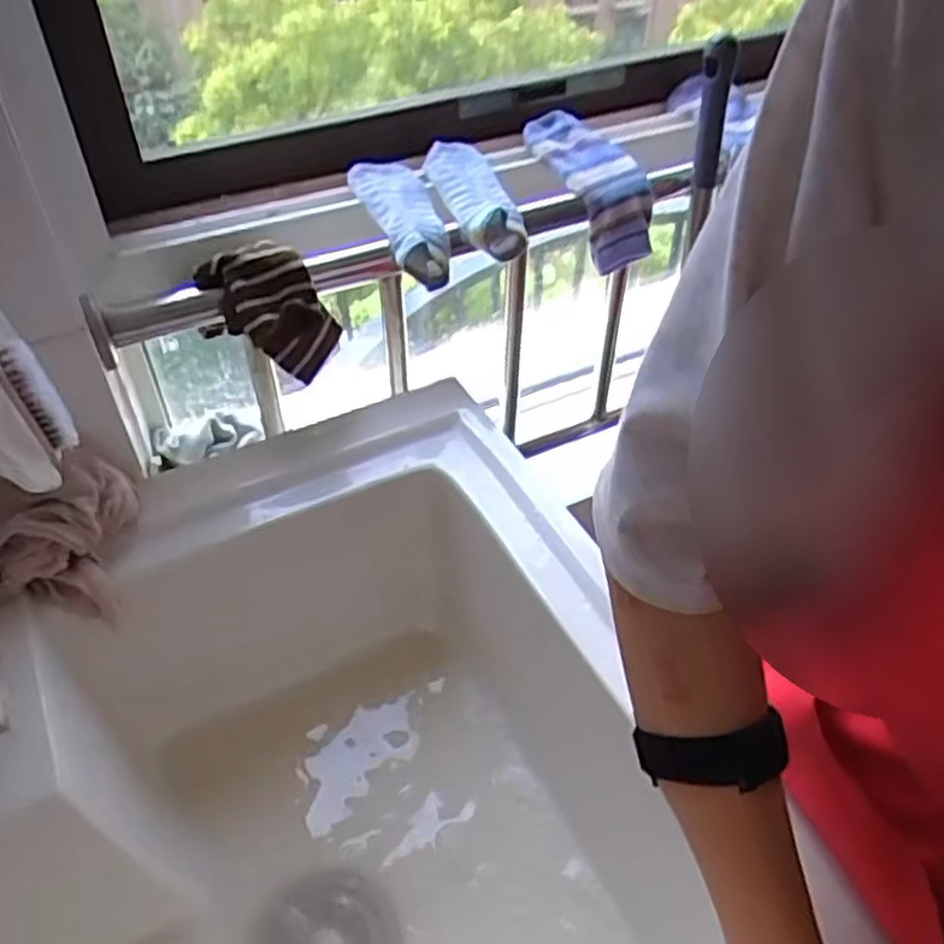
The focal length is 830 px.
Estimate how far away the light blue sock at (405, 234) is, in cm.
73.5
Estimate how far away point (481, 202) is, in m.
0.735
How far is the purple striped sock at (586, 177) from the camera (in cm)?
81.4
